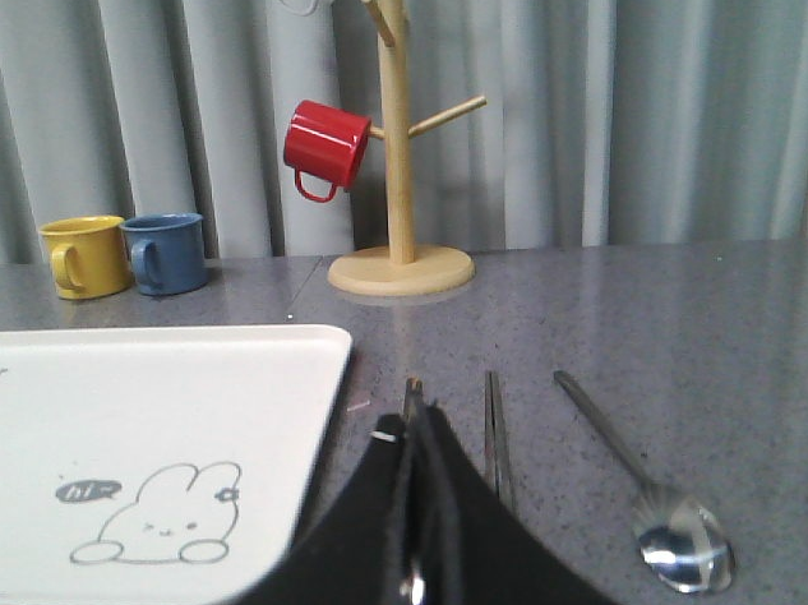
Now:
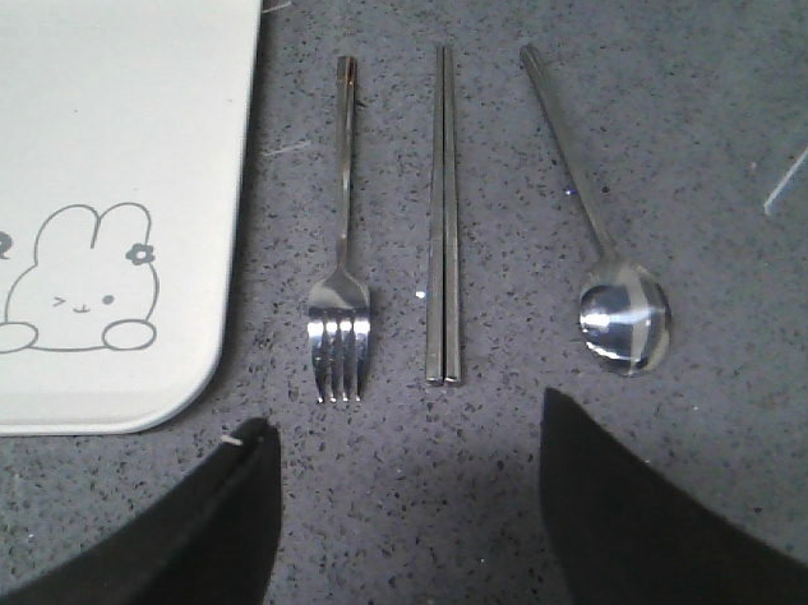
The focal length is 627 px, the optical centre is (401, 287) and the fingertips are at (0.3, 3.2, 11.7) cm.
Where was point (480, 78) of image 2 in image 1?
[522, 389]
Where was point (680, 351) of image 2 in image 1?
[749, 575]
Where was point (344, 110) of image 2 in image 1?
[411, 408]
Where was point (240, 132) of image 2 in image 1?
[324, 421]
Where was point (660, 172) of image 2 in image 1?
[692, 444]
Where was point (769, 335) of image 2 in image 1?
out of view
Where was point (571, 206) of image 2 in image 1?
[614, 466]
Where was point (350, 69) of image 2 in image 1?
[416, 386]
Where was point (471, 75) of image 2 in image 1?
[514, 388]
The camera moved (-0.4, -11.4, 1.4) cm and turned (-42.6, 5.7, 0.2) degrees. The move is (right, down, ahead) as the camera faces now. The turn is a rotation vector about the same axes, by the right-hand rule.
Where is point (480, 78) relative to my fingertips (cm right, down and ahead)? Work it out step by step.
In image 1: (522, 389)
Lens distortion: small
With the camera's turn undone = (522, 389) rotated by (42.6, -5.7, -0.2) degrees = (471, -124)
Disparity in y = -124 - 78 = -202 px
Pixels from centre = -124 - 287 = -411 px
Depth = (focal length × move down - pixels from centre × move ahead) / disparity = (627 × (-11.4) - (-411) × 1.4) / (-202) = (-7147.8 - (-575.4)) / (-202) = -6572.4 / (-202) = 32.5 cm
Right of the camera = (x - centre x) × depth / focal length = (480 - 401) × 32.5 / 627 = 4.1 cm
Down from the camera = (y - centre y) × depth / focal length = (78 - 287) × 32.5 / 627 = -10.8 cm
Offset = (right, down, depth) - fingertips = (4.1, -10.8, 32.5) - (0.3, 3.2, 11.7) = (3.8, -14.0, 20.8) cm
Would closing now pinch that exact spot? no
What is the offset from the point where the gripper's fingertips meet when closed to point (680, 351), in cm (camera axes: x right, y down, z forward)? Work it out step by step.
In image 1: (749, 575)
Lens distortion: small
With the camera's turn undone = (749, 575) rotated by (42.6, -5.7, -0.2) degrees = (657, 81)
Disparity in y = 81 - 351 = -270 px
Pixels from centre = 81 - 287 = -206 px
Depth = (focal length × move down - pixels from centre × move ahead) / disparity = (627 × (-11.4) - (-206) × 1.4) / (-270) = (-7147.8 - (-288.4)) / (-270) = -6859.4 / (-270) = 25.4 cm
Right of the camera = (x - centre x) × depth / focal length = (680 - 401) × 25.4 / 627 = 11.3 cm
Down from the camera = (y - centre y) × depth / focal length = (351 - 287) × 25.4 / 627 = 2.6 cm
Offset = (right, down, depth) - fingertips = (11.3, 2.6, 25.4) - (0.3, 3.2, 11.7) = (11.0, -0.6, 13.7) cm
Would closing now pinch that exact spot? no
